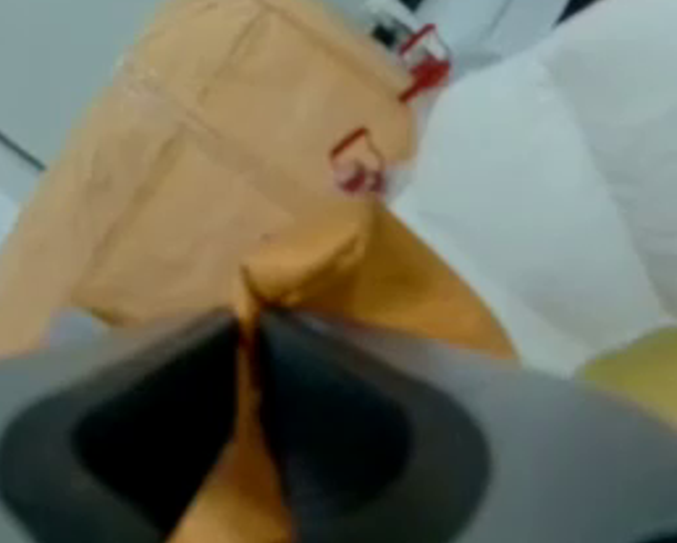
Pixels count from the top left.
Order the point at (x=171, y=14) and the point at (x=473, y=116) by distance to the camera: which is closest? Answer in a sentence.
That's the point at (x=473, y=116).
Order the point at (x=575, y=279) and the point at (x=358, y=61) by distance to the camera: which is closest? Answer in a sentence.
That's the point at (x=575, y=279).
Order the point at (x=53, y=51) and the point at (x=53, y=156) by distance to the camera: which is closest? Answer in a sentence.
That's the point at (x=53, y=51).
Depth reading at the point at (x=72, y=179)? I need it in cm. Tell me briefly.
Somewhere near 75.0 cm.
